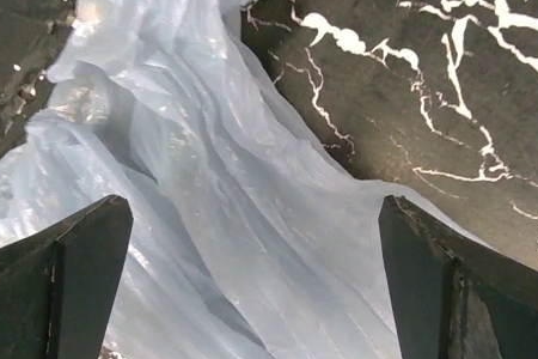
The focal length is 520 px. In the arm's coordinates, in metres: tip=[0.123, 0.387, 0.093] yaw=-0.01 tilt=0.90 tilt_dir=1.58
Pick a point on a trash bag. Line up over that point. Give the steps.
Trash bag: at (254, 317)
Where the gripper would land: (261, 194)
Offset right in the picture ≈ -0.003 m
Offset up in the picture ≈ -0.050 m
Picture right, in the arm's axes = (cos(yaw), sin(yaw)) = (cos(-0.01), sin(-0.01)) = (1.000, -0.010)
Picture up, in the arm's axes = (-sin(yaw), cos(yaw)) = (0.010, 1.000)
Move = offset right × picture right + offset up × picture up = -0.003 × (1.000, -0.010) + (-0.050) × (0.010, 1.000) = (-0.004, -0.050) m
Target = tip + move = (0.123, 0.387) + (-0.004, -0.050) = (0.119, 0.337) m
Distance to move = √((-0.004)² + (-0.050)²) = 0.050 m
Lined up before moving (within 0.02 m)? 0.050 ≥ 0.02, so no
